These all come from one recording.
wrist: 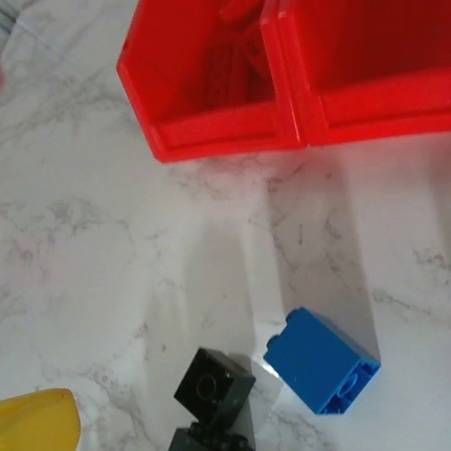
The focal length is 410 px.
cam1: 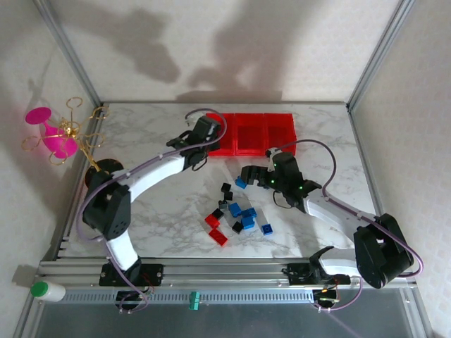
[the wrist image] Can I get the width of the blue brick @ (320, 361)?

Around 3cm

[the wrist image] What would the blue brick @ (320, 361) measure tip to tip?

Around 5cm

